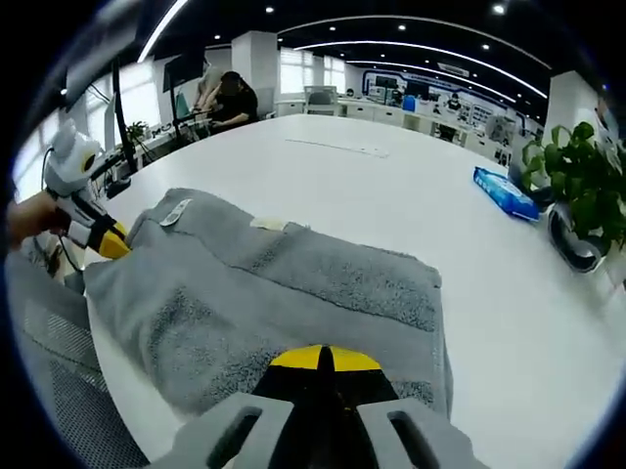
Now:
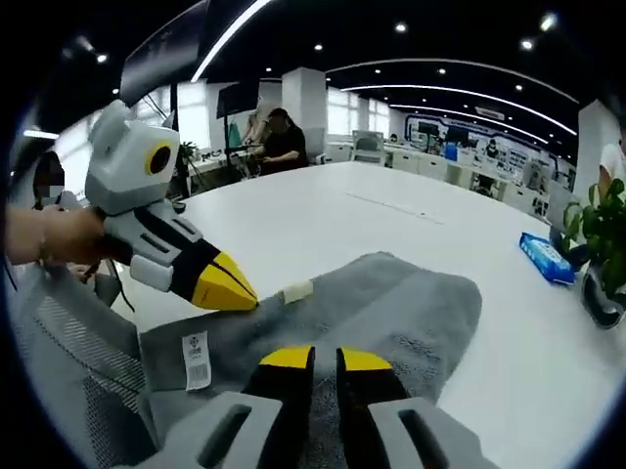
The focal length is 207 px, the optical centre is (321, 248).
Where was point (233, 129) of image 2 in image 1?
[179, 100]
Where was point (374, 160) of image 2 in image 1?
[327, 113]
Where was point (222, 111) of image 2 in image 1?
[168, 85]
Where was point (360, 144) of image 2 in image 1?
[313, 99]
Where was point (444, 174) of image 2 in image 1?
[401, 122]
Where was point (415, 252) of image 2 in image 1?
[347, 181]
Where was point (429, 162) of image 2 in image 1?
[385, 112]
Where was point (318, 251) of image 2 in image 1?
[244, 190]
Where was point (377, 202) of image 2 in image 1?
[315, 144]
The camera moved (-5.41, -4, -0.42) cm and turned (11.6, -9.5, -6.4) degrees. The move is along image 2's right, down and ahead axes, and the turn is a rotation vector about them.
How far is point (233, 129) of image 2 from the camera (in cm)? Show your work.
In image 1: (179, 100)
Lens distortion: too large to triangulate
Depth ≈ 146.6 cm
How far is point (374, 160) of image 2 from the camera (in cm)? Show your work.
In image 1: (327, 113)
Lens distortion: too large to triangulate
Depth ≈ 259.0 cm
